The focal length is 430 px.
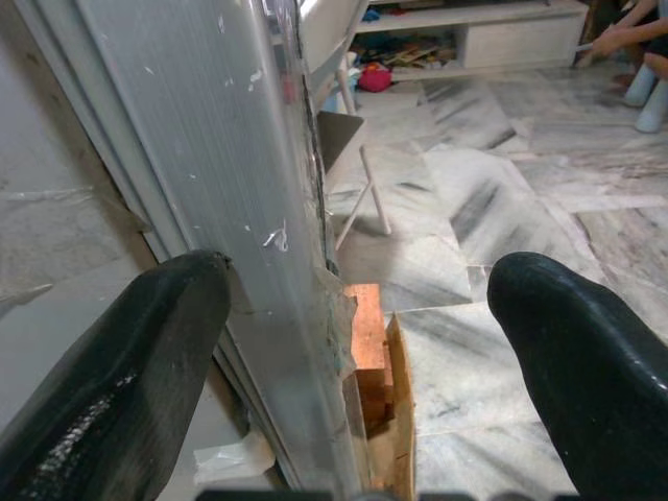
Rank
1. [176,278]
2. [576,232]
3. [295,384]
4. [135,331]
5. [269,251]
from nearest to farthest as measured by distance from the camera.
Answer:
[135,331] < [176,278] < [269,251] < [295,384] < [576,232]

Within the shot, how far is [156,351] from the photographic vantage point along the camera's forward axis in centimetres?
6.5

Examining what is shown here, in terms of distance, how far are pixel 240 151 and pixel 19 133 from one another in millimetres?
42

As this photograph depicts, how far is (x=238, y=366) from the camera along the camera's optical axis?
0.146 m

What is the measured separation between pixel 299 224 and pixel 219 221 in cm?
1.9

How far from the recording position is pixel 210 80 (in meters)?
0.083

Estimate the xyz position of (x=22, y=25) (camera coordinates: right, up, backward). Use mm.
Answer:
(-54, 39, -74)

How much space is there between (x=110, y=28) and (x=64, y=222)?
43mm

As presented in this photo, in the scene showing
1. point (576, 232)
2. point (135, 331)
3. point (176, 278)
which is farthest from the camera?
point (576, 232)

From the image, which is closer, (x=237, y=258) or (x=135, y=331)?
(x=135, y=331)

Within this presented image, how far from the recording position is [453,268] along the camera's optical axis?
3.588ft

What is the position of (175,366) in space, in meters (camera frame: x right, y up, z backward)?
(-0.027, -0.020, -0.073)

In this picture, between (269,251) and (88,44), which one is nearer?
(88,44)

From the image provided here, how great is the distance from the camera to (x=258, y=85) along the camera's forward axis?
0.278 ft

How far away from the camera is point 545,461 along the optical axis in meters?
0.811

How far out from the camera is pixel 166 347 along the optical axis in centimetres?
6.9

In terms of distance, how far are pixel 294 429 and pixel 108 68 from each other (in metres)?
0.149

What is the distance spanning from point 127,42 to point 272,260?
0.057m

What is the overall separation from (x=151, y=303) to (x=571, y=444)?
0.075 m

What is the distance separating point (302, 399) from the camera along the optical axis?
16.3cm

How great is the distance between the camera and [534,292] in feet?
0.286

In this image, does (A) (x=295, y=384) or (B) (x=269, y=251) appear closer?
(B) (x=269, y=251)

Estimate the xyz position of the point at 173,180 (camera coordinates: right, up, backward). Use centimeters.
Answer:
(-3.5, 1.5, -9.2)
